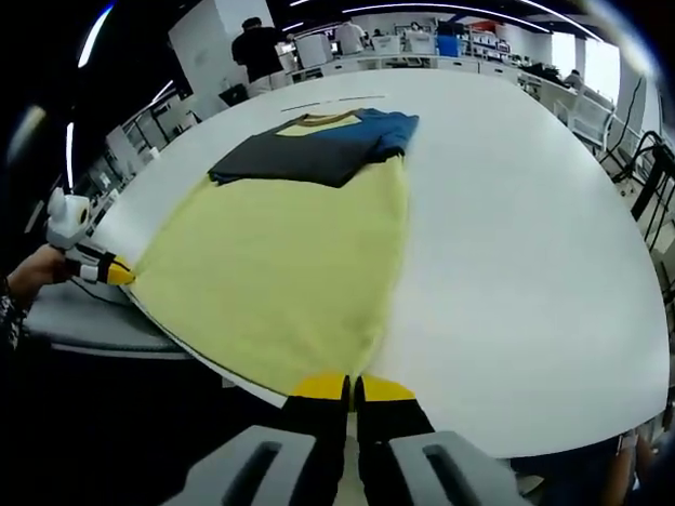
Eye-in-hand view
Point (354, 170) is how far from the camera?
23 cm
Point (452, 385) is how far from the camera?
9 cm
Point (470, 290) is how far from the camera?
12 cm
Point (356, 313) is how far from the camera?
13 cm
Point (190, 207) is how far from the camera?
29 cm
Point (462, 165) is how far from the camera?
20 cm
